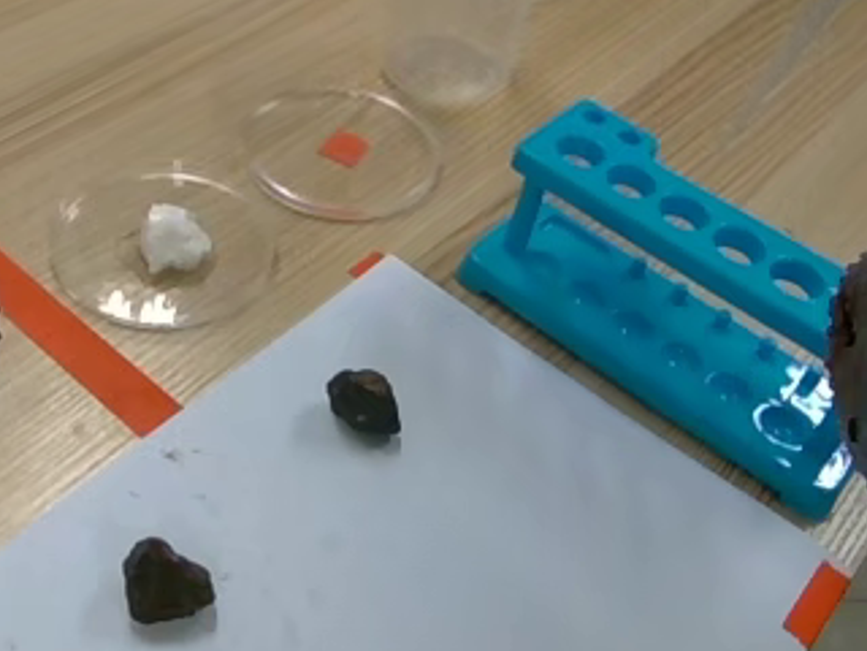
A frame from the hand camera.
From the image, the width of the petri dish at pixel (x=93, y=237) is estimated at 3.5 inches.
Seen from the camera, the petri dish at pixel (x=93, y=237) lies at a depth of 17.3 inches.
